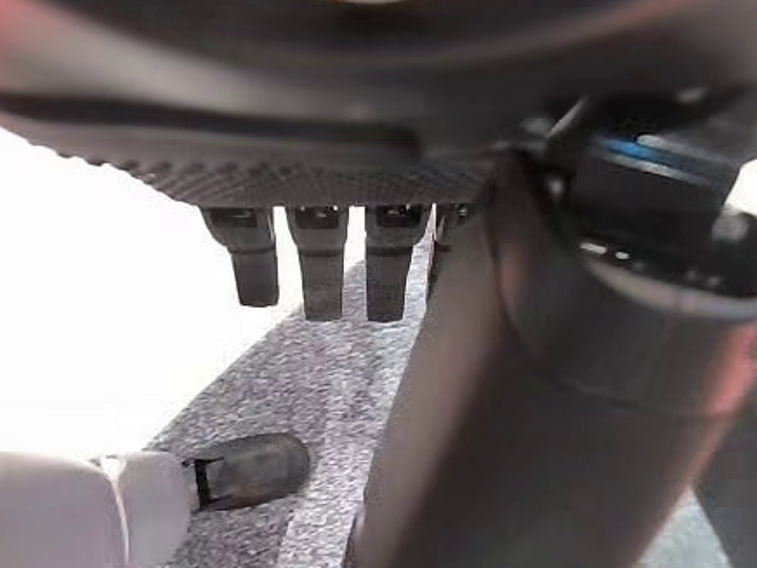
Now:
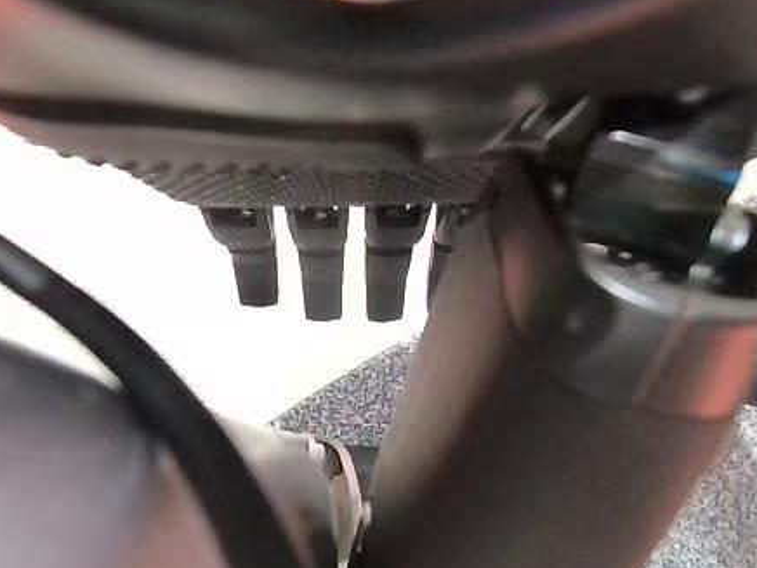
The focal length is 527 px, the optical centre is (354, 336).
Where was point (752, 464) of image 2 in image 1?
hidden
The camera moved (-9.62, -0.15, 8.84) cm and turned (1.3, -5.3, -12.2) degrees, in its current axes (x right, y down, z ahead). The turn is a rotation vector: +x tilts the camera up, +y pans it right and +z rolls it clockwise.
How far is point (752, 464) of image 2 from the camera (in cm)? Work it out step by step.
Match in image 1: hidden, so can't triangulate
Depth ≈ 49.6 cm
